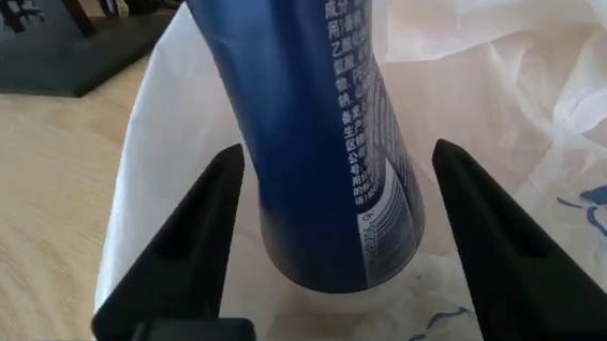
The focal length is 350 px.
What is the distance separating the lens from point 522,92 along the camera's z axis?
7.16 inches

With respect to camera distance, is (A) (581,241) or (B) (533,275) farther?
(A) (581,241)

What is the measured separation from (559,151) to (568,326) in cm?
14.5

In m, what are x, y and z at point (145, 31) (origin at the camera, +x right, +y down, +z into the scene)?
(-0.185, -0.164, 0.418)

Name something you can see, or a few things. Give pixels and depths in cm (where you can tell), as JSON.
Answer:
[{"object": "blue pouch", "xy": [316, 136]}, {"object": "bag", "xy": [509, 103], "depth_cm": 18.5}]

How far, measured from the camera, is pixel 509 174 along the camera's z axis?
17.5 centimetres

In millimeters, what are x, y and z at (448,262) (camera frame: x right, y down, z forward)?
(62, 39, 148)

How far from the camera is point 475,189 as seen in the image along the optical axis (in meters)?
0.098

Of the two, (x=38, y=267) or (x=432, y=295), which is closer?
(x=432, y=295)

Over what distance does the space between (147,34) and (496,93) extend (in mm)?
380

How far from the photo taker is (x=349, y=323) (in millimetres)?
137

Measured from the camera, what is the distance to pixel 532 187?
0.170 metres

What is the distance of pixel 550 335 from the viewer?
0.062m

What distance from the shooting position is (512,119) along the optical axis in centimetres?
18.4

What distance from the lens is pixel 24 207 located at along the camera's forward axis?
231mm

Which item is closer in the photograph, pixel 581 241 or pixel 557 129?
pixel 581 241

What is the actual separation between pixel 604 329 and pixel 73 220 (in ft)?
0.801

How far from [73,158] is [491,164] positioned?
11.03 inches
